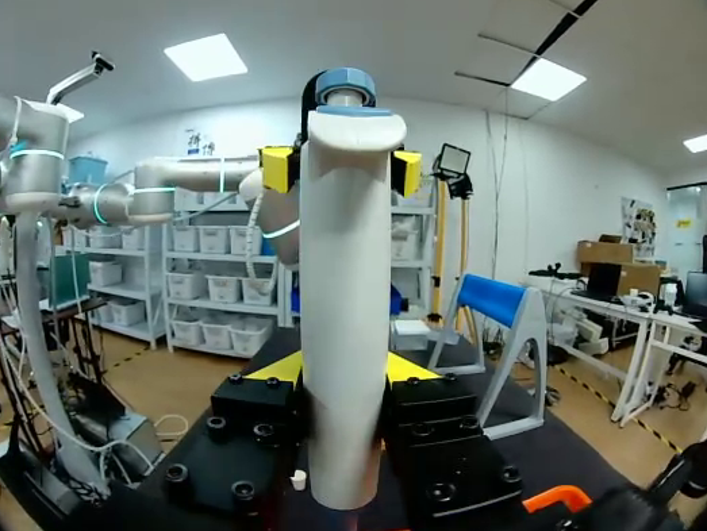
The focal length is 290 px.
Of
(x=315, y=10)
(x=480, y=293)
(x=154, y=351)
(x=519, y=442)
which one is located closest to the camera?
(x=519, y=442)

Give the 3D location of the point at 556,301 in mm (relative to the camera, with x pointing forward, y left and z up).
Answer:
(2620, -2293, -445)

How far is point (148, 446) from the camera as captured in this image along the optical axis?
0.791 meters

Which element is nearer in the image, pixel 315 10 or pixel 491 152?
pixel 315 10

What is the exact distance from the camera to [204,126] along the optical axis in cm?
260.6

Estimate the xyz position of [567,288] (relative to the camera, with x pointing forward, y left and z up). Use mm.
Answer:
(1851, -1746, -214)

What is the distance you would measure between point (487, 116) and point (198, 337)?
3.696m

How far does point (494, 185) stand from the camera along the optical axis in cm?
266.1

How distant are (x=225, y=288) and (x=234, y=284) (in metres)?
0.099

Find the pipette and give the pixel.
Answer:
(348, 300)

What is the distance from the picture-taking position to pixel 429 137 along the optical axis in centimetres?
263.0

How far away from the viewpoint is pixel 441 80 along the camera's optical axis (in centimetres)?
216.0

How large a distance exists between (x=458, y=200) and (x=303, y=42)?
202.5 centimetres

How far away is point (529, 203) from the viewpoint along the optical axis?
2680mm

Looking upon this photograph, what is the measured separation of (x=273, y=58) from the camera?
6.177ft

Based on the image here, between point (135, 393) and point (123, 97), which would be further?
point (123, 97)

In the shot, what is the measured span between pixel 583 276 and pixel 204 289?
138.89 inches

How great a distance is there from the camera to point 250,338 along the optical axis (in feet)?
7.172
